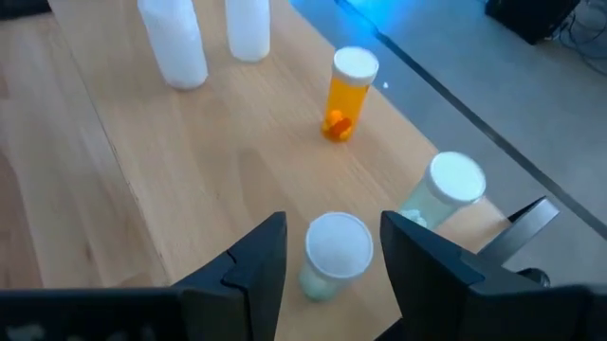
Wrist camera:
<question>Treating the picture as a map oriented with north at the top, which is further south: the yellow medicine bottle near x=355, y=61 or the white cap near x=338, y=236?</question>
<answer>the white cap</answer>
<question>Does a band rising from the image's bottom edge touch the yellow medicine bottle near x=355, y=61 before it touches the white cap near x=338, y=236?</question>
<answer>no</answer>
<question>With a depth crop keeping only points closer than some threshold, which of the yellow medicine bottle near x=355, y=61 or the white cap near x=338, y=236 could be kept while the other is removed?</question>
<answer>the white cap</answer>
